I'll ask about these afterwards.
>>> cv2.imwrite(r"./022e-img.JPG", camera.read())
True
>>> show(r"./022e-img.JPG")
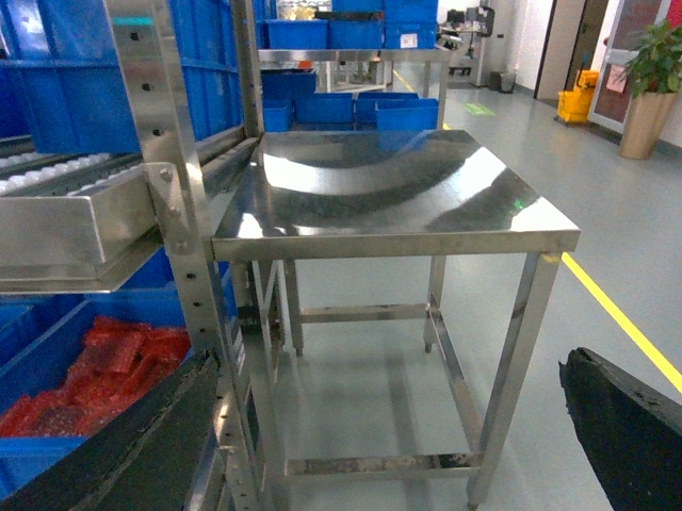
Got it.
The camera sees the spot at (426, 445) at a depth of 48 inches.
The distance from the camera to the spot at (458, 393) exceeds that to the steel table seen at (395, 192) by 14 inches.
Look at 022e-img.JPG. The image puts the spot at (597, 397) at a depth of 3 inches.
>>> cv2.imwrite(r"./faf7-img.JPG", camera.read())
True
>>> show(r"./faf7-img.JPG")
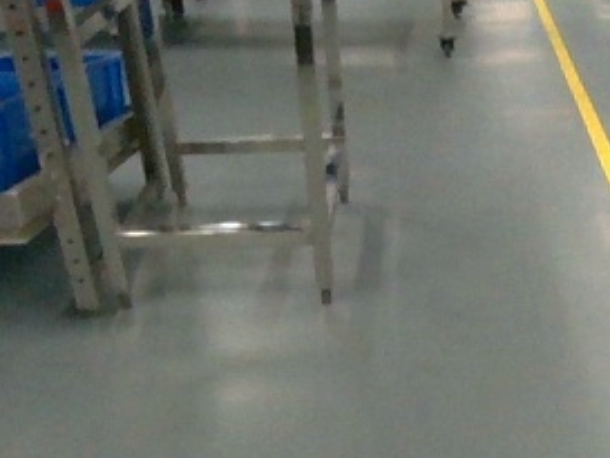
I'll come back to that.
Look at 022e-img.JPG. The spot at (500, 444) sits 35 inches from the camera.
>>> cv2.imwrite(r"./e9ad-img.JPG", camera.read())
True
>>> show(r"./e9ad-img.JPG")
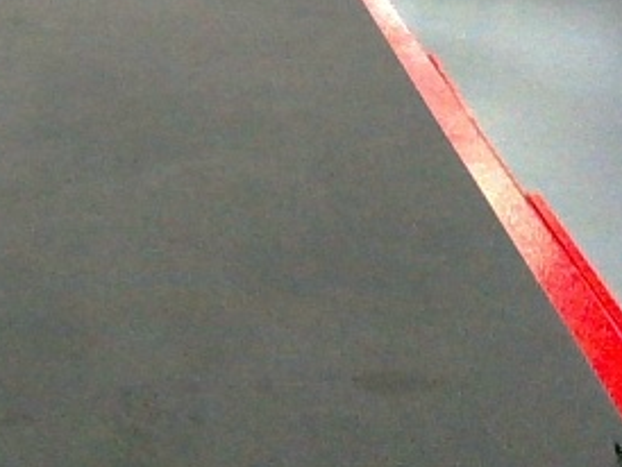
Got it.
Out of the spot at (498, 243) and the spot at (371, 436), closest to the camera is the spot at (371, 436).
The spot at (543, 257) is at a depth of 22 inches.
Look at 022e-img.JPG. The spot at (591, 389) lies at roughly 3 inches from the camera.
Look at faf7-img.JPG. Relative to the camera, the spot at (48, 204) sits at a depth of 79 inches.
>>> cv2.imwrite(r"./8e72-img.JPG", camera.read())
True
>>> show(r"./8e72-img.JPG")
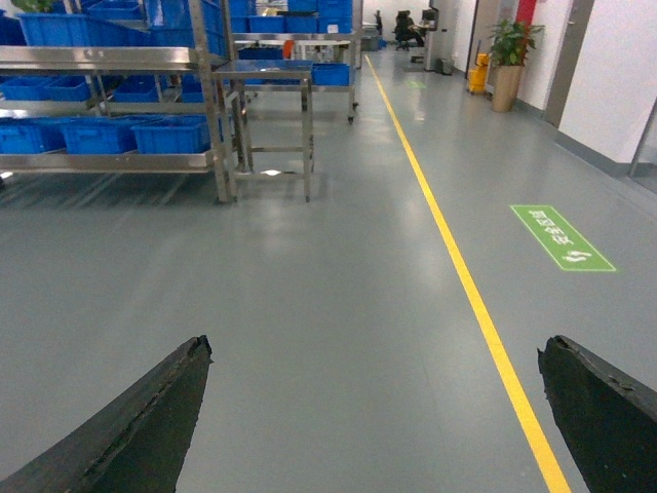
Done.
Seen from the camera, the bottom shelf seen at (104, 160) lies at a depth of 91 inches.
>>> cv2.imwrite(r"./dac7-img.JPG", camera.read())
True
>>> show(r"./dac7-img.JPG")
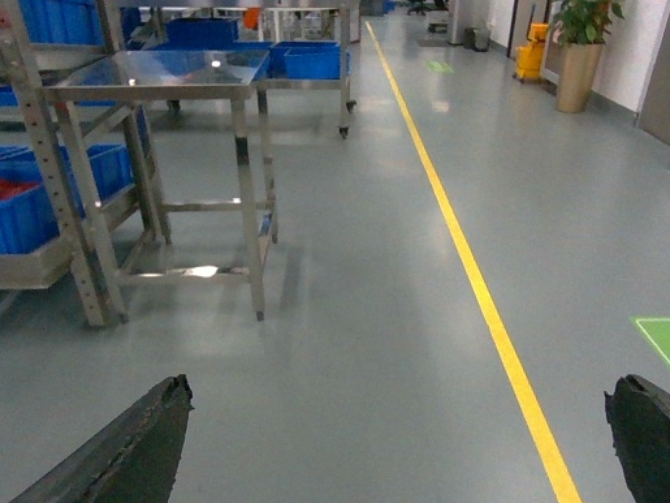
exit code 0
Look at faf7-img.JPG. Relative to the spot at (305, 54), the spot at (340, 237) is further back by 24 inches.
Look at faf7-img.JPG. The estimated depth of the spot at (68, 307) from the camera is 86 inches.
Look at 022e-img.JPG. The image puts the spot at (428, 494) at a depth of 43 inches.
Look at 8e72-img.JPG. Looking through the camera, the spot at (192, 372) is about 3 inches away.
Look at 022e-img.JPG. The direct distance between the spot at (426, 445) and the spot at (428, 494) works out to 6 inches.
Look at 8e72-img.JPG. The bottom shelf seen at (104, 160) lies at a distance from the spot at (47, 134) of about 17 inches.
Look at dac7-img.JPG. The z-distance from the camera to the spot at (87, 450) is 3 inches.
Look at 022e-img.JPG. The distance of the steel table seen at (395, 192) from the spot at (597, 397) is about 28 inches.
